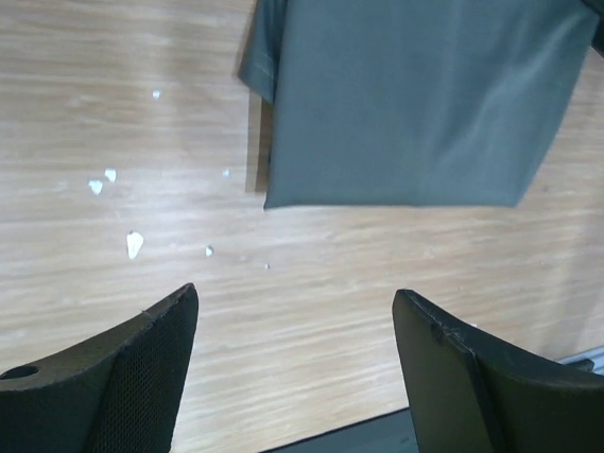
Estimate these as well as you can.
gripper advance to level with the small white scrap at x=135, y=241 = 81 mm.
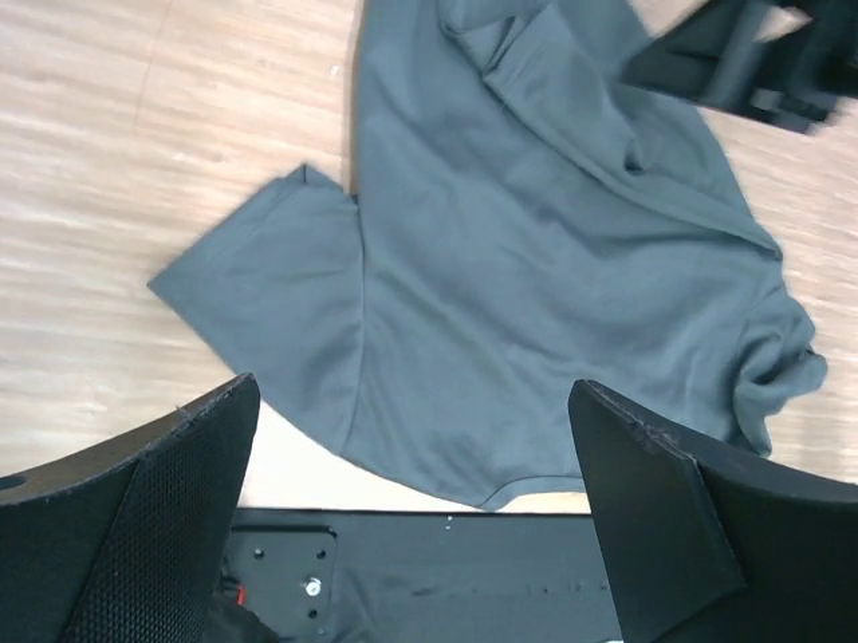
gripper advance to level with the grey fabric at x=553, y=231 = 240 mm.
